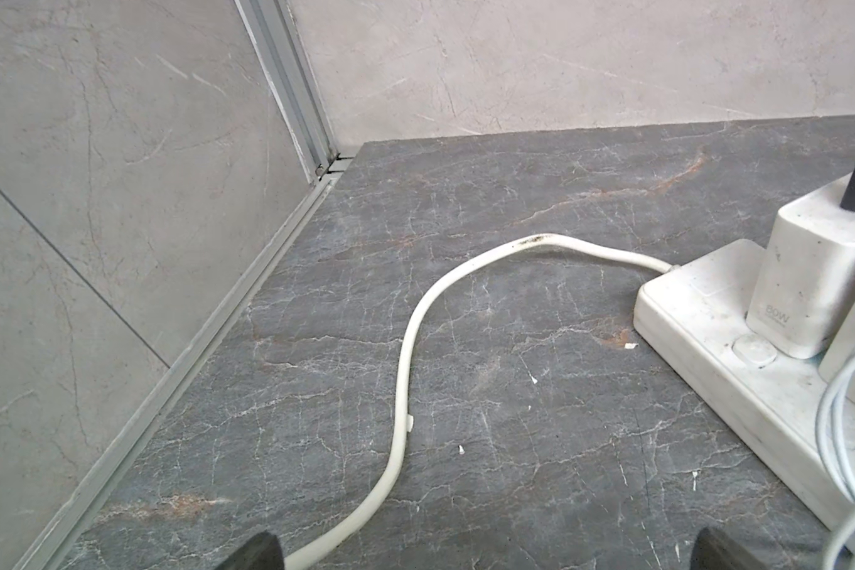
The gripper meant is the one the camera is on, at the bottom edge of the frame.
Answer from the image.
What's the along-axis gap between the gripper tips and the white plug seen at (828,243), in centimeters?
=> 8.6
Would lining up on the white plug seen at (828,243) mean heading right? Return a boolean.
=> True
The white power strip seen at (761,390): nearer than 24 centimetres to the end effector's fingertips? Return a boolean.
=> True
